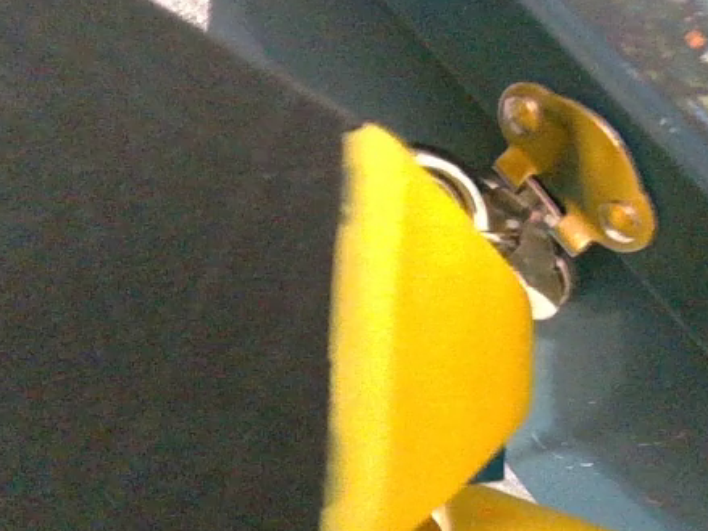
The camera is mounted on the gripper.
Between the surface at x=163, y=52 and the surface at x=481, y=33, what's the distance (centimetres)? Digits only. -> 4.9
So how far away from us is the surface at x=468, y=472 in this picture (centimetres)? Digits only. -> 6.0
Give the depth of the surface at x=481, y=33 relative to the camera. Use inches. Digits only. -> 3.2
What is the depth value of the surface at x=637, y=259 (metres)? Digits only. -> 0.079
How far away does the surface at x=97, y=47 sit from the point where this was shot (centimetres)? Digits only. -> 4.3
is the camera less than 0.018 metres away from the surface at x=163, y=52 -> No.
